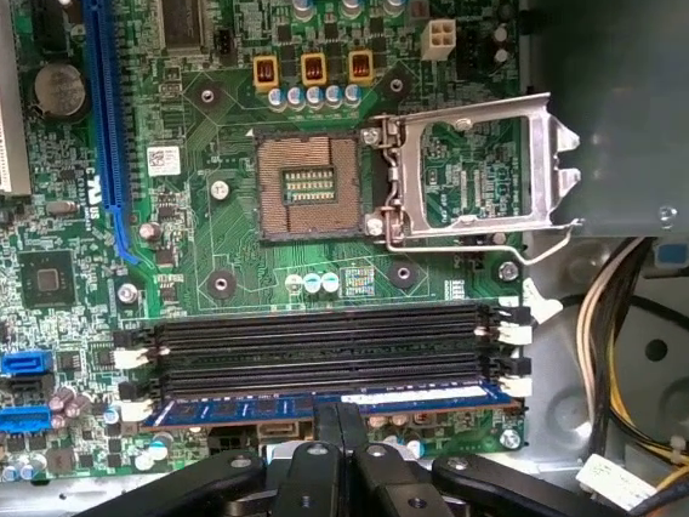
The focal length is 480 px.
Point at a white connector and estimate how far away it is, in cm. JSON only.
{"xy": [439, 35], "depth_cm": 17.5}
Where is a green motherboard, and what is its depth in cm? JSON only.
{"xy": [250, 94], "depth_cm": 18.9}
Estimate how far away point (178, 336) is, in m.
0.193
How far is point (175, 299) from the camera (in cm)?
19.8
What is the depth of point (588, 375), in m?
0.208
